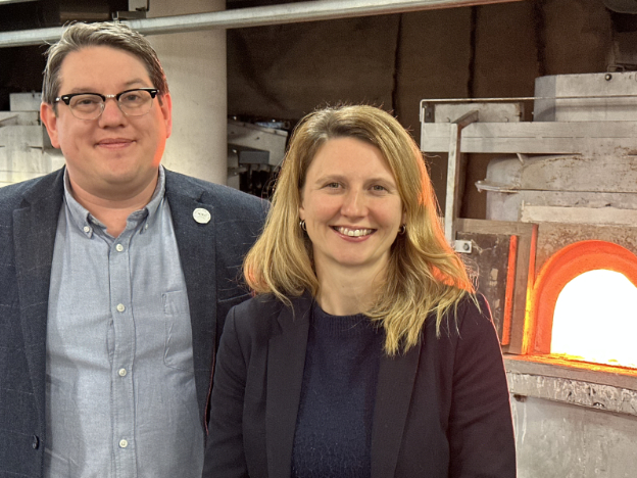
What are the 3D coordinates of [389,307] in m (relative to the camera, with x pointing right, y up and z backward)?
(0.15, -0.15, -1.56)

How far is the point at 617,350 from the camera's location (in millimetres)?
3103

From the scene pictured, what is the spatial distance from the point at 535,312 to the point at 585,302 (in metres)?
0.23

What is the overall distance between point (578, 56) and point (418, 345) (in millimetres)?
2498

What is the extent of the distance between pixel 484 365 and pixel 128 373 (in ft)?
2.87

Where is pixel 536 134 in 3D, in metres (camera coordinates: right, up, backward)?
(0.92, 0.44, -3.02)

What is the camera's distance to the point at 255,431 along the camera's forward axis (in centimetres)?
155

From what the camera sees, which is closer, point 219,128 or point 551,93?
point 551,93

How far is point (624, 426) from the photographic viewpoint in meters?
3.00

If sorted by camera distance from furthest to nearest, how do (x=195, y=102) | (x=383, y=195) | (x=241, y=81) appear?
(x=241, y=81)
(x=195, y=102)
(x=383, y=195)

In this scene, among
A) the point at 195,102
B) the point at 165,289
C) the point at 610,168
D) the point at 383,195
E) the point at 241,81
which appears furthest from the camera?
the point at 241,81

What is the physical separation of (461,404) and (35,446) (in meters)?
1.07

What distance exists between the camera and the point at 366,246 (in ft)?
5.08

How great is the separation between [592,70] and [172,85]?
2082 millimetres

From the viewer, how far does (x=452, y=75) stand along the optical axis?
3.79 metres

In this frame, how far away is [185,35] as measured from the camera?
3.64 m

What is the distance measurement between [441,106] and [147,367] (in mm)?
2068

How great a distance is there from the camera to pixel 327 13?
9.53 feet

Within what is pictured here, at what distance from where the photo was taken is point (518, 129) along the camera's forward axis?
3057 millimetres

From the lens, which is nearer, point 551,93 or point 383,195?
point 383,195

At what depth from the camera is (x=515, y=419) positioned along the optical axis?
10.6 ft

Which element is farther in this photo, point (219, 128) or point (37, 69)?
point (37, 69)

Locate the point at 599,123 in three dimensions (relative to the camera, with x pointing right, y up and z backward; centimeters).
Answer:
(114, 47, -289)
